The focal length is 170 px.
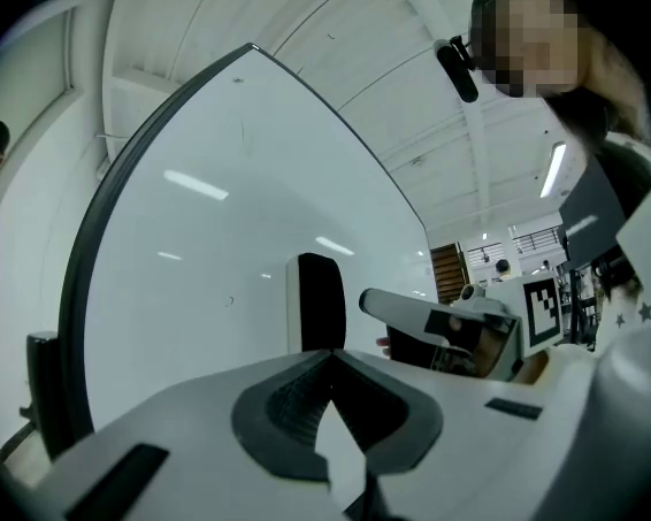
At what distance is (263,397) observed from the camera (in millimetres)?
53

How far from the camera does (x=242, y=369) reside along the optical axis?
0.234ft

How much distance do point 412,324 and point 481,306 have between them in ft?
0.242

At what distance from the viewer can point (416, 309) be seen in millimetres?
110

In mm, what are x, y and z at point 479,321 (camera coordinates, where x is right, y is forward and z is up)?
(113, 97, -44)

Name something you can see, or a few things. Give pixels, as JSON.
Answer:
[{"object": "eraser", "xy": [320, 300]}]

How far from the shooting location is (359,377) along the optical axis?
0.239 ft

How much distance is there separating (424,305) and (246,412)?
0.390 feet

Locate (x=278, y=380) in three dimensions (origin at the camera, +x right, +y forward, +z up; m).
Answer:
(-0.021, 0.064, -0.051)

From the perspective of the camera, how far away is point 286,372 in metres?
0.072

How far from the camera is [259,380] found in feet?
0.209

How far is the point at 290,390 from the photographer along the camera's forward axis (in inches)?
2.47

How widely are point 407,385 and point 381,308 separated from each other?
0.211ft

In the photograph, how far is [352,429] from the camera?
0.074 meters
